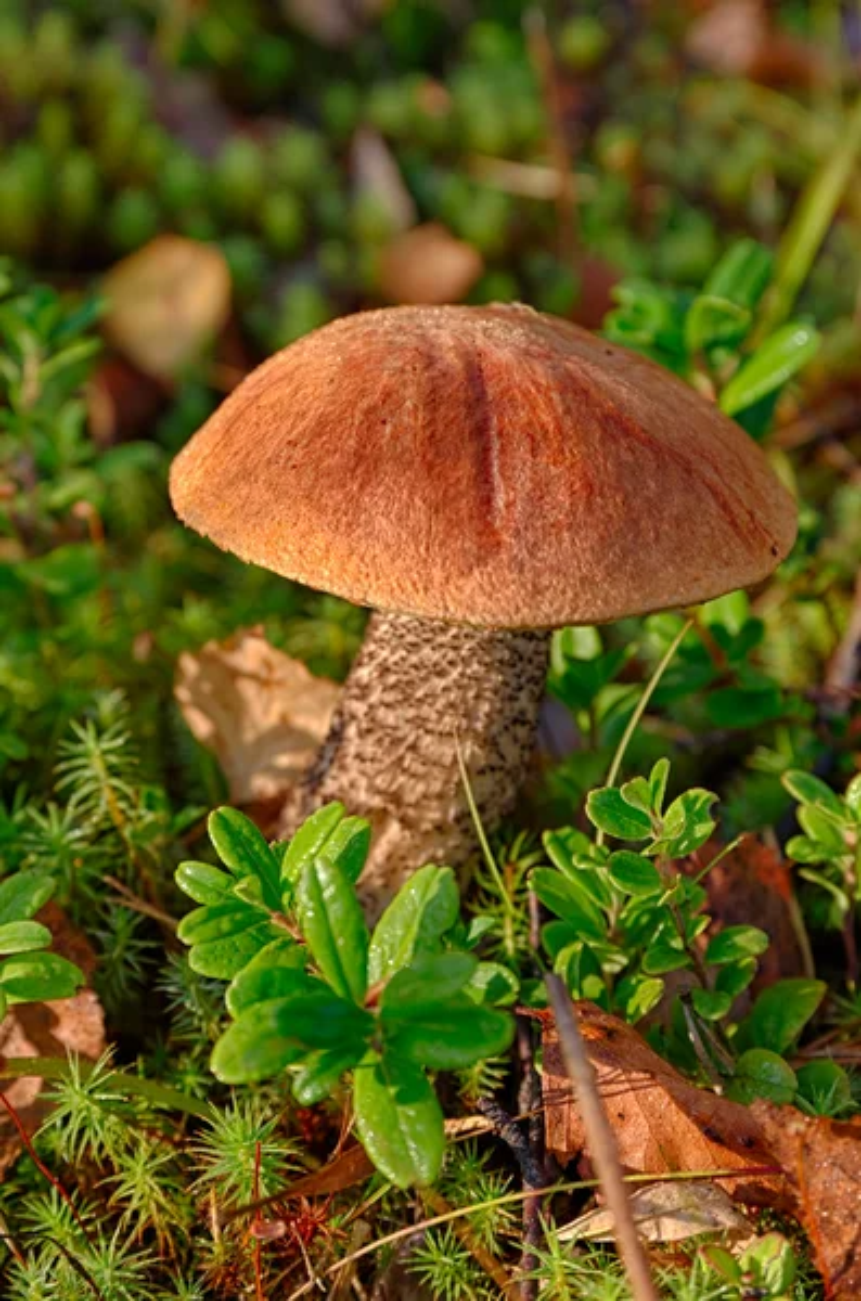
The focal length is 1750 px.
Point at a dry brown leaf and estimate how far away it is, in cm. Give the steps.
Pixel: (653, 1111)
Edge pixels: (545, 1050), (781, 1184)
Size in the image = sqrt((781 - 545)^2 + (1184 - 1050)^2) = 271 px
Real size: about 3.9 cm
Distance from the camera = focal length * real size / size in the image = 1750 * 3.9 / 271 = 25.2 cm
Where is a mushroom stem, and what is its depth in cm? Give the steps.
Pixel: (423, 740)
Edge pixels: (363, 898), (486, 629)
Size in the image = sqrt((486 - 363)^2 + (898 - 629)^2) = 296 px
Real size: about 4.9 cm
Distance from the camera = focal length * real size / size in the image = 1750 * 4.9 / 296 = 29.0 cm
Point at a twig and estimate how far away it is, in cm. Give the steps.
Pixel: (534, 1148)
Edge pixels: (530, 892), (530, 1299)
Size in the image = 1299 - 892 = 407 px
Real size: about 6.2 cm
Distance from the camera = focal length * real size / size in the image = 1750 * 6.2 / 407 = 26.7 cm
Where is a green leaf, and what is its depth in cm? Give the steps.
Pixel: (287, 1035)
Edge pixels: (213, 1059), (367, 1013)
Size in the image = sqrt((367 - 213)^2 + (1059 - 1013)^2) = 161 px
Real size: about 2.0 cm
Distance from the camera = focal length * real size / size in the image = 1750 * 2.0 / 161 = 21.7 cm
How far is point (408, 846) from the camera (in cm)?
29.0
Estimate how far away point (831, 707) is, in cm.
33.8
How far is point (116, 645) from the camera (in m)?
0.36
